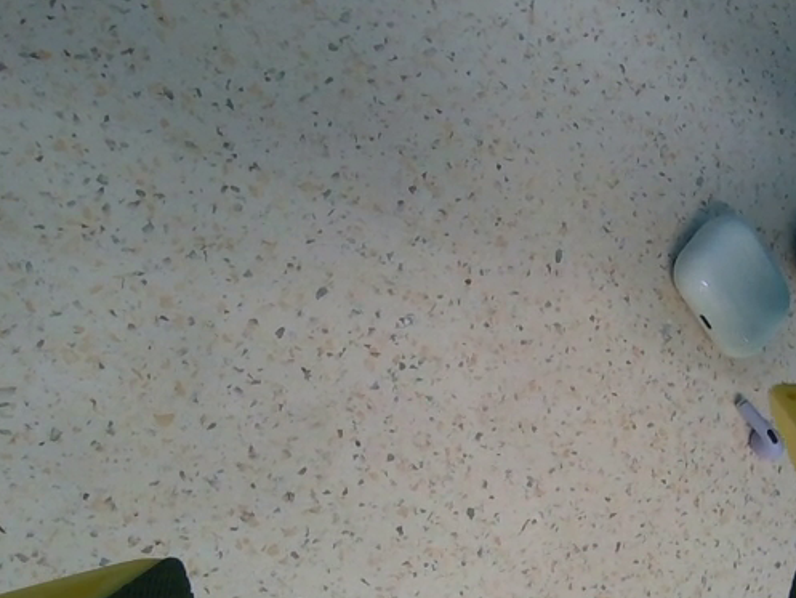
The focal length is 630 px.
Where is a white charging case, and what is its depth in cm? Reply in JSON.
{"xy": [727, 278], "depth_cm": 26.6}
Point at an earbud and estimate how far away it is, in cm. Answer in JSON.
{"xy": [766, 444], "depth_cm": 29.0}
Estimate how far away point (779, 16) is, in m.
0.302
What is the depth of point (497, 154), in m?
0.235
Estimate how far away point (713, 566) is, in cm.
29.1
